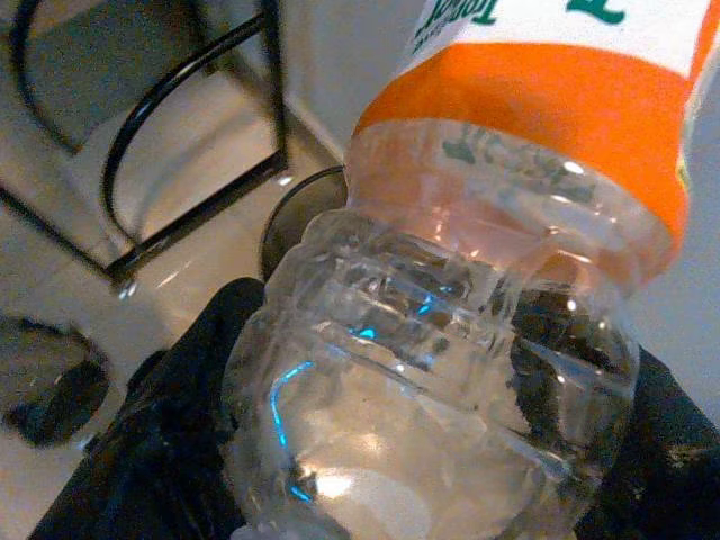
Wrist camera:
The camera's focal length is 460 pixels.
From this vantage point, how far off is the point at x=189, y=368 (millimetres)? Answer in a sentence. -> The point at x=189, y=368 sits 66 millimetres from the camera.
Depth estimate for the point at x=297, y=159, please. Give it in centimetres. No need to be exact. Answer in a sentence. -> The range from the camera to the point at x=297, y=159 is 86 centimetres.
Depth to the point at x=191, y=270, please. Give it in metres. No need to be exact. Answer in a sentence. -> Relative to the camera, the point at x=191, y=270 sits at a depth of 0.81 metres.
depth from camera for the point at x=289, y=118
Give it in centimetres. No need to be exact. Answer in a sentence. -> In camera coordinates, the point at x=289, y=118 has a depth of 84 centimetres.
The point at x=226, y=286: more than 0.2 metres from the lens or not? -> no
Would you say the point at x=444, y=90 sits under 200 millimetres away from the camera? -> yes
